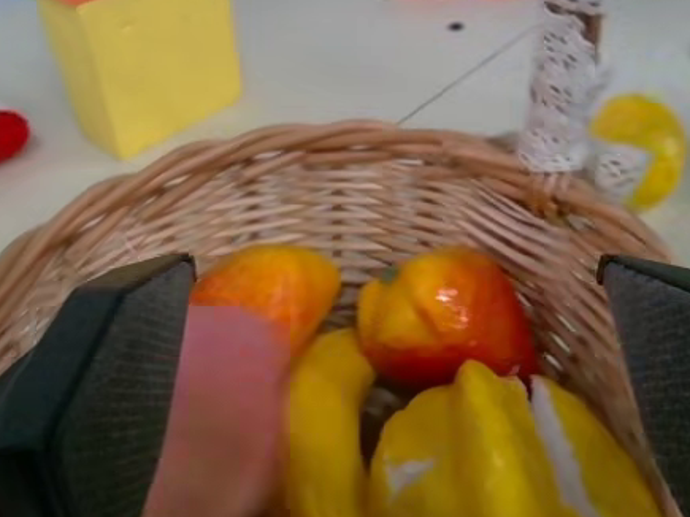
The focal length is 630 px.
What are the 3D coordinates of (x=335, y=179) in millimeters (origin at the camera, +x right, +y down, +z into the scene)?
(-3, -29, 231)

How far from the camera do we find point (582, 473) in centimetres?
15.5

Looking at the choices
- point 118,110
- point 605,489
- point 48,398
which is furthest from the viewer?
point 118,110

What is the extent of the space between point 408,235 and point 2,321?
0.139m

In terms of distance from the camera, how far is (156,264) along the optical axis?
96 mm

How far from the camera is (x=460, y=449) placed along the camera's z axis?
0.555 ft

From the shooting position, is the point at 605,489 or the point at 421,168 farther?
the point at 421,168

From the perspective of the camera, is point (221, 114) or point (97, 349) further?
point (221, 114)

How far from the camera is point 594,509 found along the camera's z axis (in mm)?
146

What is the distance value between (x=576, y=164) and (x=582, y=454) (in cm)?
8.3

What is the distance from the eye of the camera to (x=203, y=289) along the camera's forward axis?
0.712 ft

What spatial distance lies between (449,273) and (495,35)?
358mm

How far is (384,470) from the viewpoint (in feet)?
0.588

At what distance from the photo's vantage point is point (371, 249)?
0.248 meters

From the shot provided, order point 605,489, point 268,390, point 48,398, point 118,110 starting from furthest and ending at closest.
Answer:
point 118,110 → point 268,390 → point 605,489 → point 48,398

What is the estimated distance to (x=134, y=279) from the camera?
0.082 m

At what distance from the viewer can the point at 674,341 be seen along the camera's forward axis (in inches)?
3.24

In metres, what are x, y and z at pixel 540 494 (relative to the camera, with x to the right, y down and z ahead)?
(0.046, 0.056, 0.150)

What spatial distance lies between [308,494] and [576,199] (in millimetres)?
115

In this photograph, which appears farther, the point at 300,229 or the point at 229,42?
the point at 229,42

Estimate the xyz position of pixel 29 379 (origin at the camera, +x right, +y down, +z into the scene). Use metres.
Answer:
(-0.032, 0.012, 0.064)

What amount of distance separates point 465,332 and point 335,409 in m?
0.048
